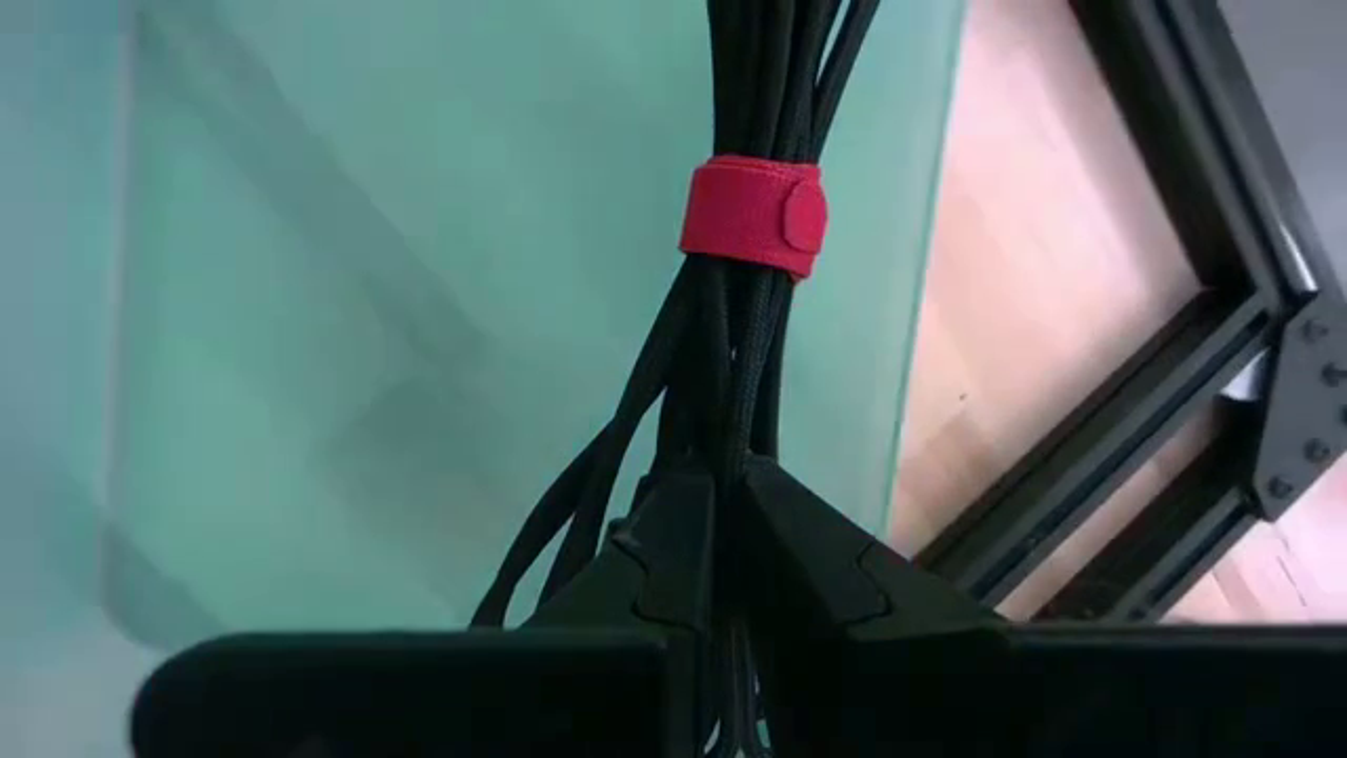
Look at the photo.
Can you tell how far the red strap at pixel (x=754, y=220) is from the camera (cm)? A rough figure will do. Around 10 centimeters.
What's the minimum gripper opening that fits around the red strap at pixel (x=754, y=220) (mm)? Around 14 millimeters.
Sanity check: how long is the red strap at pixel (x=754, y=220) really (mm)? Around 21 millimeters.
